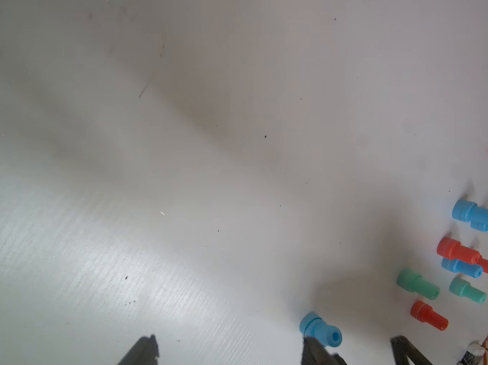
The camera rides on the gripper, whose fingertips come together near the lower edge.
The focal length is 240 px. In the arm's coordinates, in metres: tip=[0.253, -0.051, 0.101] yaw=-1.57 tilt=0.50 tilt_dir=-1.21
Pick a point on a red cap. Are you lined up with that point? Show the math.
Red cap: at (422, 312)
Where the gripper would land: (170, 253)
Offset right in the image ≈ 0.354 m
Offset up in the image ≈ -0.158 m
Image right, in the arm's axes = (cos(yaw), sin(yaw)) = (cos(-1.57), sin(-1.57)) = (0.001, -1.000)
Image up, in the arm's axes = (-sin(yaw), cos(yaw)) = (1.000, 0.001)
Move = offset right * image right + offset up * image up = 0.354 * (0.001, -1.000) + (-0.158) * (1.000, 0.001) = (-0.158, -0.354) m
Goal = tip + move = (0.253, -0.051) + (-0.158, -0.354) = (0.095, -0.405) m
Length of the move = sqrt((-0.158)^2 + (-0.354)^2) = 0.388 m
Lined up (within 0.02 m)? 0.388 >= 0.02, so no
